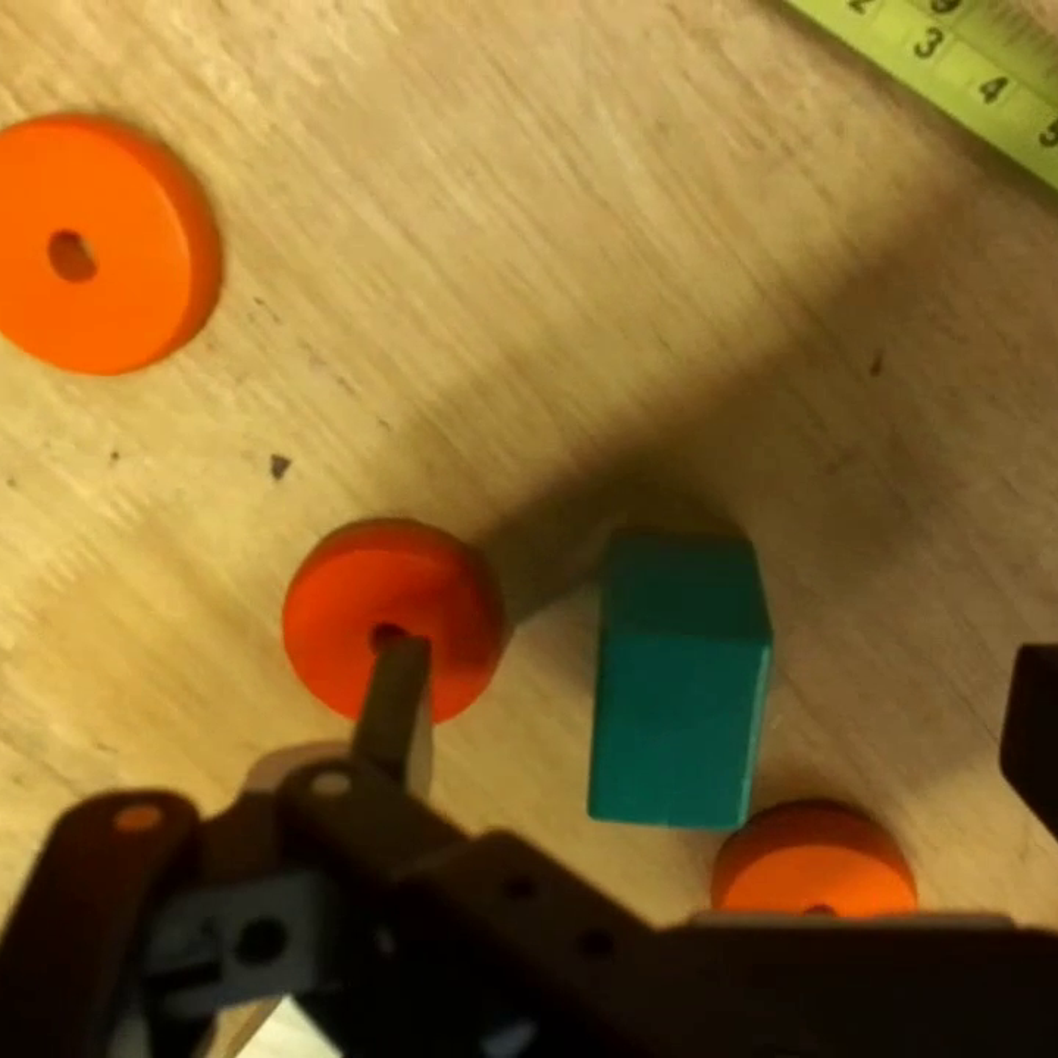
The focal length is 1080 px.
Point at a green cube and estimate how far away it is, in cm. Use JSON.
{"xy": [678, 720], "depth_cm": 15.0}
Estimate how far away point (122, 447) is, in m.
0.177
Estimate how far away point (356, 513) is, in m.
0.178
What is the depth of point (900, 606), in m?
0.175
